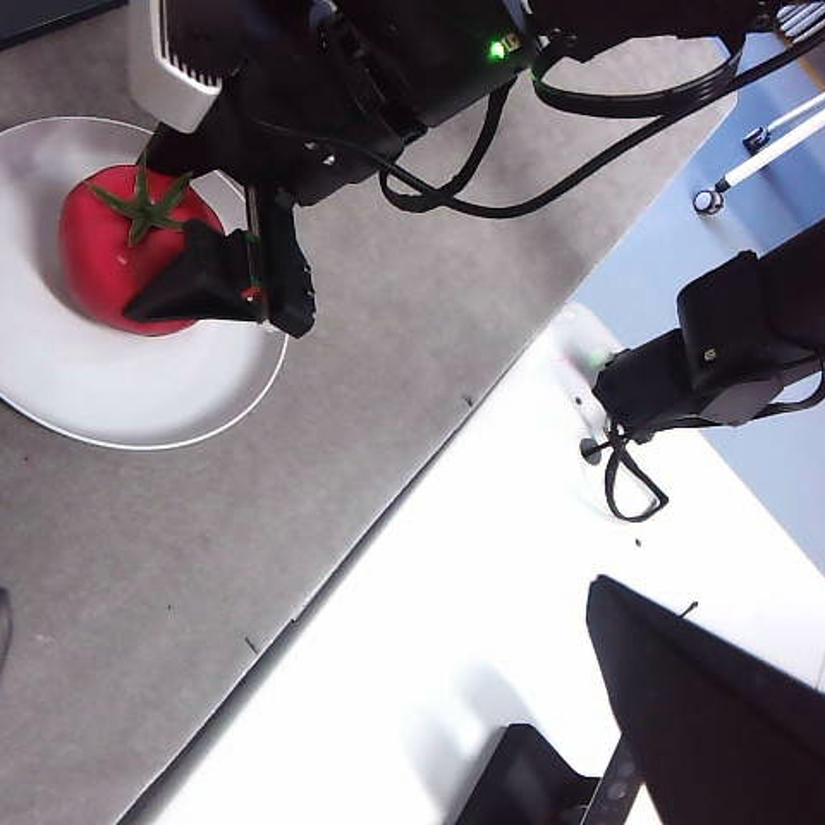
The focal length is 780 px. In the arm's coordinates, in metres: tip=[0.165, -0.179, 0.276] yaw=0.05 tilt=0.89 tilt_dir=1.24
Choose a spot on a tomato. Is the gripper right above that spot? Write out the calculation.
Tomato: at (126, 258)
Spot straight below the gripper: (53, 725)
Gap right in the image ≈ -0.003 m
Gap up in the image ≈ 0.197 m
Image right, in the arm's axes = (cos(yaw), sin(yaw)) = (cos(0.05), sin(0.05)) = (0.999, 0.050)
Image up, in the arm's axes = (-sin(yaw), cos(yaw)) = (-0.050, 0.999)
Move = gap right · image right + gap up · image up = -0.003 · (0.999, 0.050) + 0.197 · (-0.050, 0.999) = (-0.013, 0.197) m
Goal = tip + move = (0.165, -0.179) + (-0.013, 0.197) = (0.152, 0.018) m
Length of the move = √((-0.013)² + 0.197²) = 0.197 m
Lined up (within 0.02 m)? 0.197 ≥ 0.02, so no
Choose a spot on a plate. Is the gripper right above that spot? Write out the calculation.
Plate: at (50, 380)
Spot straight below the gripper: (53, 725)
Gap right in the image ≈ -0.024 m
Gap up in the image ≈ 0.154 m
Image right, in the arm's axes = (cos(yaw), sin(yaw)) = (cos(0.05), sin(0.05)) = (0.999, 0.050)
Image up, in the arm's axes = (-sin(yaw), cos(yaw)) = (-0.050, 0.999)
Move = gap right · image right + gap up · image up = -0.024 · (0.999, 0.050) + 0.154 · (-0.050, 0.999) = (-0.032, 0.153) m
Goal = tip + move = (0.165, -0.179) + (-0.032, 0.153) = (0.133, -0.026) m
Length of the move = √((-0.032)² + 0.153²) = 0.156 m
Lined up (within 0.02 m)? 0.156 ≥ 0.02, so no
